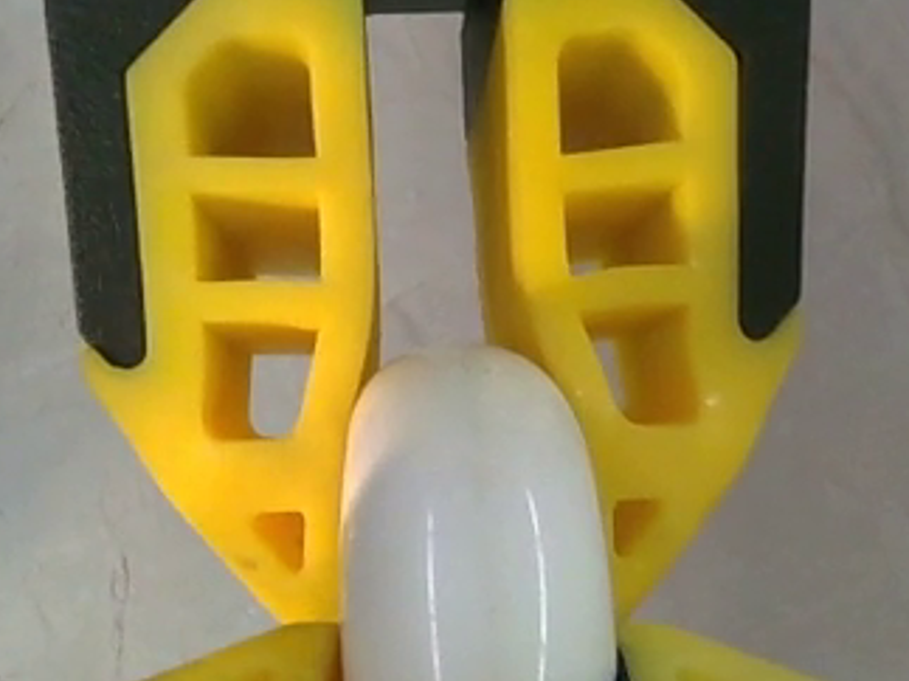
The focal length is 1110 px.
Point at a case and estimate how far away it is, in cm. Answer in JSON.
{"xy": [477, 575], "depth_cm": 7.7}
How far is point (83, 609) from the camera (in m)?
0.297
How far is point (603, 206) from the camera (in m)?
0.098
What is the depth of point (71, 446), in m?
0.318
